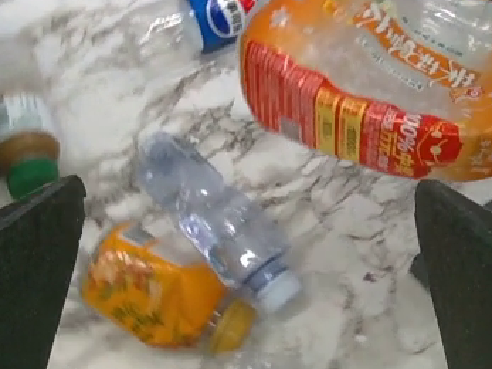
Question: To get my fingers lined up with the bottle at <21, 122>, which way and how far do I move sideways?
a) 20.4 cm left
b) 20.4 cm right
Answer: a) 20.4 cm left

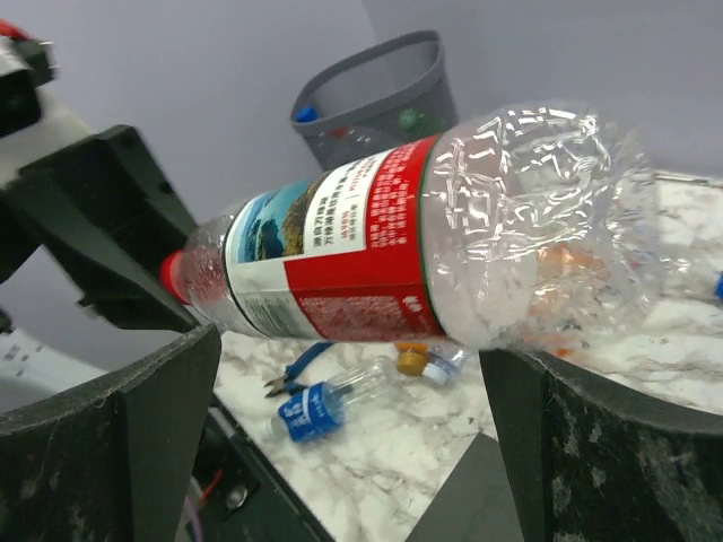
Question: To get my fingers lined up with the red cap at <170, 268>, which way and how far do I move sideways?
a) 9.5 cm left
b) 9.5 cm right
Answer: a) 9.5 cm left

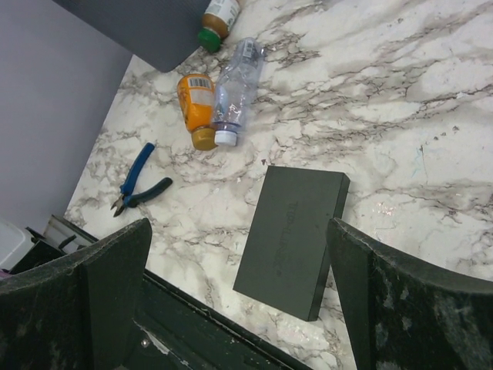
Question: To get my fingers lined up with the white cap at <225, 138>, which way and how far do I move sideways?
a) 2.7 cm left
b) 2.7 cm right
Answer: a) 2.7 cm left

